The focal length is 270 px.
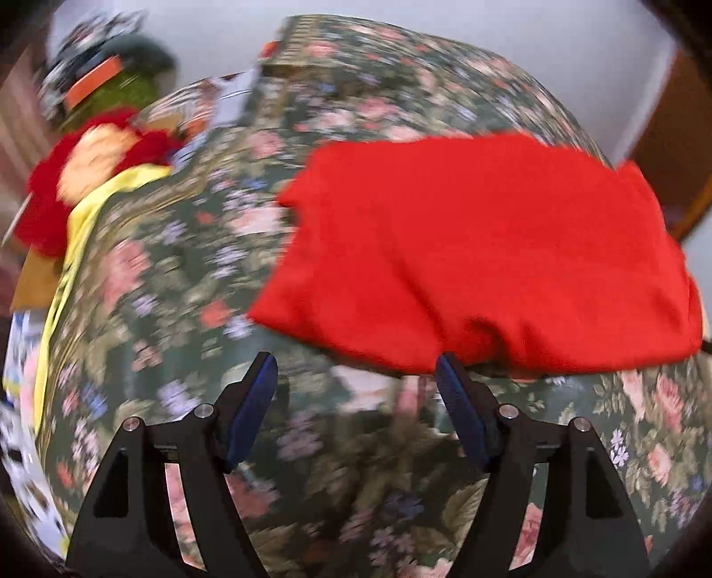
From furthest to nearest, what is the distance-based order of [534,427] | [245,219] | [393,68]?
1. [393,68]
2. [245,219]
3. [534,427]

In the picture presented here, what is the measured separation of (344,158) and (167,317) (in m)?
0.174

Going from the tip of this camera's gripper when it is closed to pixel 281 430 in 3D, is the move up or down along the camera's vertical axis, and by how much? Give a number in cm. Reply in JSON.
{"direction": "down", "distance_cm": 4.2}

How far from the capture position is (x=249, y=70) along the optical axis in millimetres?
342

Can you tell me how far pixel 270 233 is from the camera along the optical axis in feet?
0.732

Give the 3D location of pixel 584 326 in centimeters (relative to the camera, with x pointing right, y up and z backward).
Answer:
(13.5, -2.3, -11.8)

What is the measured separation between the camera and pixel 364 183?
0.613 ft

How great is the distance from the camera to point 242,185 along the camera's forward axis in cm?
27.2

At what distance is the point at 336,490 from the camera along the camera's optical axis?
0.116 metres

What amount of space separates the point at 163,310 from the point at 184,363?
1.65 inches

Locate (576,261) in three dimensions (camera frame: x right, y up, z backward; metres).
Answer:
(0.150, 0.017, -0.141)

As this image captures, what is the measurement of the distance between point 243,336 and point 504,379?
15.9 centimetres

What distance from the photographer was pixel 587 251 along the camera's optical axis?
14.3cm

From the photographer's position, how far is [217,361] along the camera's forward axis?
138mm

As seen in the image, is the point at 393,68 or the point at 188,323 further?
the point at 393,68

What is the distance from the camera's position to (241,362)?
0.463 feet

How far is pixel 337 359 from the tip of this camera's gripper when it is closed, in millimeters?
29

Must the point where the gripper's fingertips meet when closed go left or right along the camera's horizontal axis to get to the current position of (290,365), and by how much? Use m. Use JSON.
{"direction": "left", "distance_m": 0.037}

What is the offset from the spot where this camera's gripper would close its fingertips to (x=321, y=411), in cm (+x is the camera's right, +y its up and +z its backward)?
(-1.9, -3.4, -0.8)

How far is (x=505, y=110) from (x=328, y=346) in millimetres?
371

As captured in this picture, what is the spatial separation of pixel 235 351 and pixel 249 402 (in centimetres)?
7.3

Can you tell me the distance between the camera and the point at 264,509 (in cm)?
9.9

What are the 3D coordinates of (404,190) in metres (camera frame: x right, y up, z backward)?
(0.034, 0.068, -0.183)

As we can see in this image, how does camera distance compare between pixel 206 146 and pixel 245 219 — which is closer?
pixel 245 219

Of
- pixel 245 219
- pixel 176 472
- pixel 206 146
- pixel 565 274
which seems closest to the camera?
pixel 176 472

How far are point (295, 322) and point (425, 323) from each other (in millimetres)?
72

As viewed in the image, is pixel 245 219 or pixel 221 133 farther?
pixel 221 133
